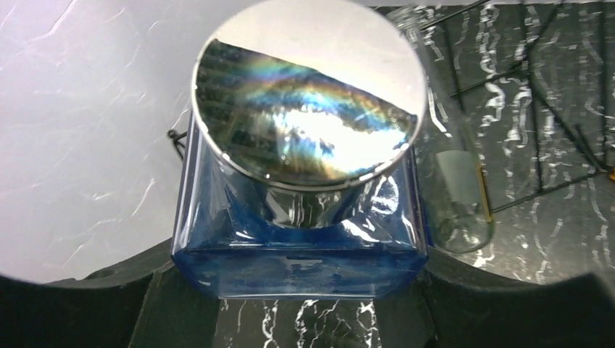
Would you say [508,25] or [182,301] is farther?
[508,25]

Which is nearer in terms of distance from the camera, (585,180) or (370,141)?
(370,141)

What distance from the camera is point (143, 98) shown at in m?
0.401

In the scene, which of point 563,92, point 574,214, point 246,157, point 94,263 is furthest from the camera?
point 563,92

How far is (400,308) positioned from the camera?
0.096 metres

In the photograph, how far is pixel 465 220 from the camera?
435 mm

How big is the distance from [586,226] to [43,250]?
651mm

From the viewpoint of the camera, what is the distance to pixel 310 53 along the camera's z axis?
0.074m

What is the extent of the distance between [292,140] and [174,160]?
0.450 m

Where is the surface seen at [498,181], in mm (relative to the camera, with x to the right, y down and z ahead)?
(290, 7, 458)

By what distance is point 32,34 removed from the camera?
0.276 m

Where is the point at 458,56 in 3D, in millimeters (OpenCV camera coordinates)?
(270, -207, 535)

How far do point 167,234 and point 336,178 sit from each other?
486 millimetres

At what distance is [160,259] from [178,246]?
0.40 inches

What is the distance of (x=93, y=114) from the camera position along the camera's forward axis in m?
0.341

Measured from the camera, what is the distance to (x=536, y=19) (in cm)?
52.1

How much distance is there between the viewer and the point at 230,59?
0.242 feet
